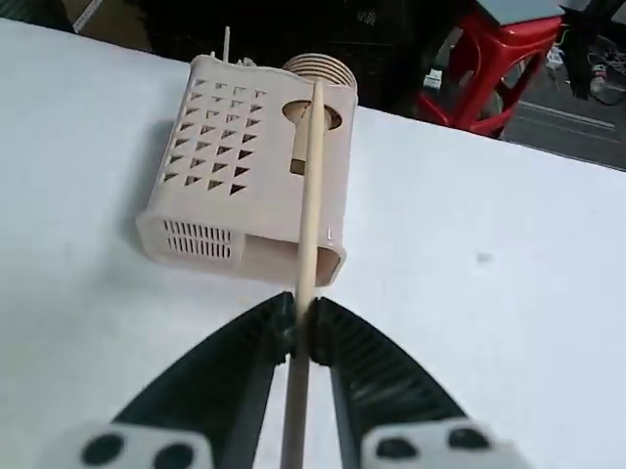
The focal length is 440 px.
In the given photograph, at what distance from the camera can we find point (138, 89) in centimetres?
42.4

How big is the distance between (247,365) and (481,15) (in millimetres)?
1347

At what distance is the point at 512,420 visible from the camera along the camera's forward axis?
1.102 ft

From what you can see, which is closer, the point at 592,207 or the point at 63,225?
the point at 63,225

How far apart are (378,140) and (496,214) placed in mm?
140

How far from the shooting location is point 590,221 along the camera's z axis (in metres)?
0.458

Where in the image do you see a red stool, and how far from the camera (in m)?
[488, 67], 1.253 m

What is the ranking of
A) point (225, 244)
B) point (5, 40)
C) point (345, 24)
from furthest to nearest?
point (345, 24)
point (5, 40)
point (225, 244)

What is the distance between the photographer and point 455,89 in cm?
148.1

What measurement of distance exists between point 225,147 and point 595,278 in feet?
1.181

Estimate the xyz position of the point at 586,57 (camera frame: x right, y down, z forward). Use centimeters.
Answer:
(115.6, -78.4, 194.5)

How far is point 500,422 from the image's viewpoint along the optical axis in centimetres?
33.3

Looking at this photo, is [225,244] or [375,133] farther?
[375,133]

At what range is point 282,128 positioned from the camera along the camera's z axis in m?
0.340

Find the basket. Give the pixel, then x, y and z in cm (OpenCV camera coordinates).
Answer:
(226, 156), at (-7.0, -5.6, 31.8)

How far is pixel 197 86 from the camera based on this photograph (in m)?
0.349

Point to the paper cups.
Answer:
(319,73)

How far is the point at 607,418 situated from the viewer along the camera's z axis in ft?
1.153

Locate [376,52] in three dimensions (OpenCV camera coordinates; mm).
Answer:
(77, -270, 654)

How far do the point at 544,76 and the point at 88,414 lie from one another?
6.938ft
